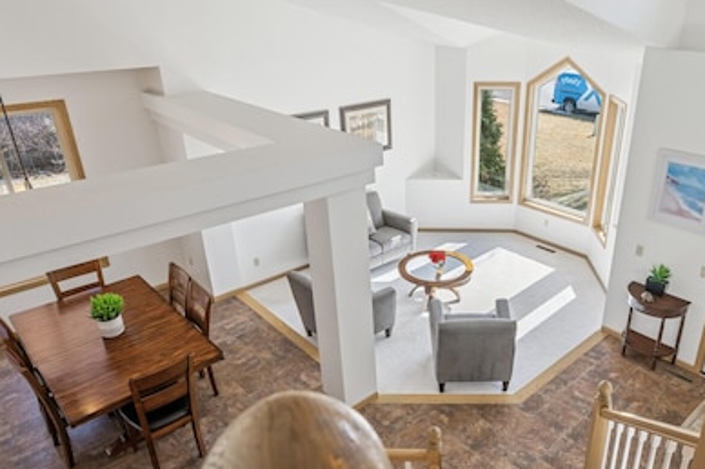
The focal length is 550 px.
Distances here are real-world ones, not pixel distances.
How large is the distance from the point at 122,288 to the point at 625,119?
18.7 feet

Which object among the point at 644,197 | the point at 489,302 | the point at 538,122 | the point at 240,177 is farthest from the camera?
the point at 538,122

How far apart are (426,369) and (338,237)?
206cm

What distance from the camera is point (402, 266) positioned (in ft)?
22.6

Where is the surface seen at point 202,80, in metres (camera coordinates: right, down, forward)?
(-1.53, -1.62, 6.12)

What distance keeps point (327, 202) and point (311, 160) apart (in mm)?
355

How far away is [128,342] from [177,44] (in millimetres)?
3026

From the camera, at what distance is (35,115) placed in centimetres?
598

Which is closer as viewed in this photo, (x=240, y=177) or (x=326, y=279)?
(x=240, y=177)

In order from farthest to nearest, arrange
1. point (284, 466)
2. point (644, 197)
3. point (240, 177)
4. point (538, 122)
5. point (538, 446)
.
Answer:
point (538, 122)
point (644, 197)
point (538, 446)
point (240, 177)
point (284, 466)

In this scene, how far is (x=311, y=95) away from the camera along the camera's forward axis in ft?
23.0

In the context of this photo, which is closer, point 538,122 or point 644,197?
point 644,197

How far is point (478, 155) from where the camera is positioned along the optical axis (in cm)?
829

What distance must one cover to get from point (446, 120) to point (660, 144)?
397cm

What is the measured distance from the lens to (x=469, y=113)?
8.07m

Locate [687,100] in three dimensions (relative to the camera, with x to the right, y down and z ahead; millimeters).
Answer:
(2903, -1161, 4382)

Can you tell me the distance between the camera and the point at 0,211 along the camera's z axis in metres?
3.13

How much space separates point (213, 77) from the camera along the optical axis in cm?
619

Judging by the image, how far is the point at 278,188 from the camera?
3.65 meters

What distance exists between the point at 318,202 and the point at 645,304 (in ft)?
10.6

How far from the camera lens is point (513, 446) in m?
4.17

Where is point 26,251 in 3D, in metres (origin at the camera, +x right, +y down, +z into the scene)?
(-1.61, 0.09, 3.05)

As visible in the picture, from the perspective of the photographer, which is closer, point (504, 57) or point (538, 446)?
point (538, 446)
